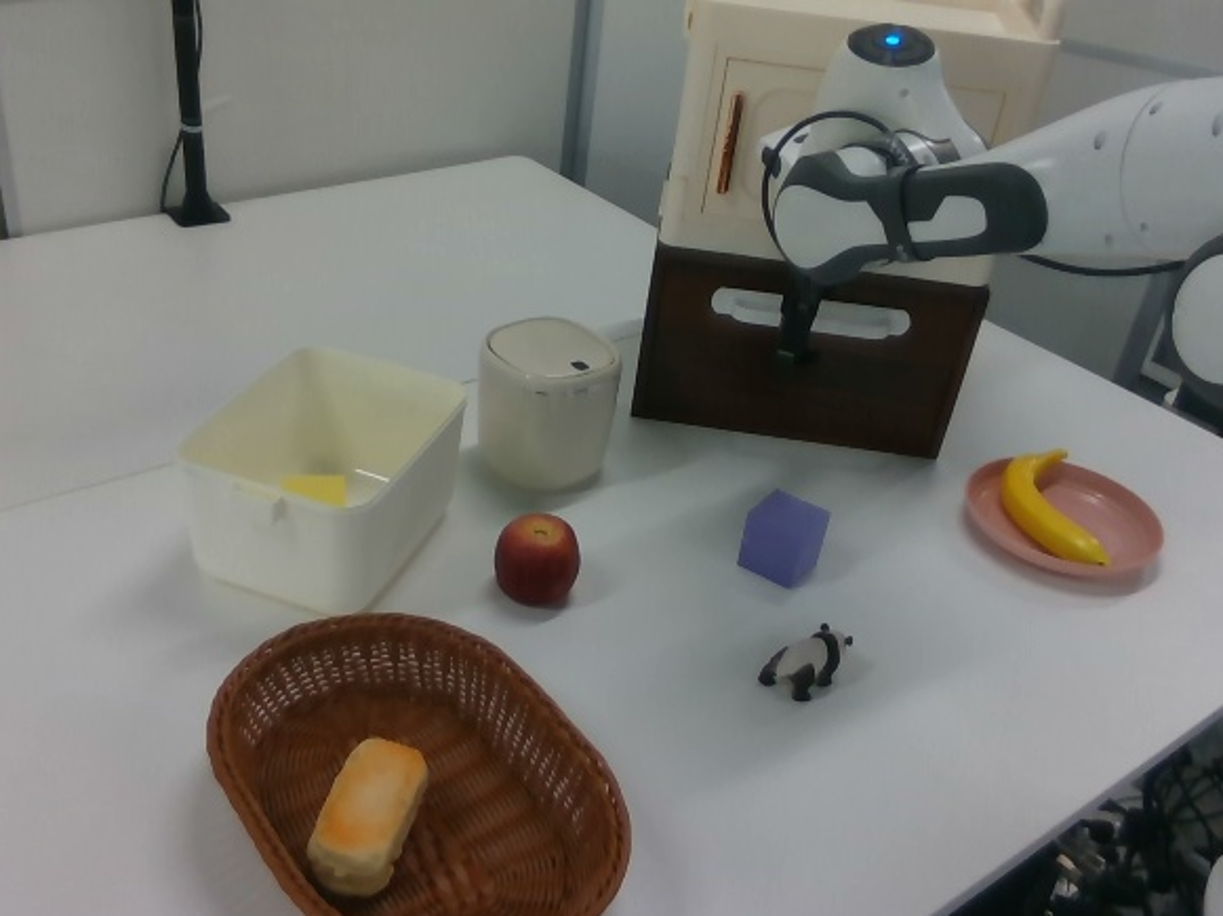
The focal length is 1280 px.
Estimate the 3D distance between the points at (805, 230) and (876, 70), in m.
0.140
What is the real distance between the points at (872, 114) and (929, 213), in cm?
17.4
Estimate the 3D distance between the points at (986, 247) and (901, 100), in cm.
20.0
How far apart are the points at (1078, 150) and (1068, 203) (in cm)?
3.3
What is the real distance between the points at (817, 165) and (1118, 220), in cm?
24.7
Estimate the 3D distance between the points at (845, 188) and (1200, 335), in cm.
33.4
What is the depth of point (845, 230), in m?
0.956
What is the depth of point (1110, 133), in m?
0.790
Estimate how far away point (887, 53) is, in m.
1.000
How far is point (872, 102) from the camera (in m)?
1.014
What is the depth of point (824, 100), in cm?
105.2
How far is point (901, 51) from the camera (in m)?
1.002
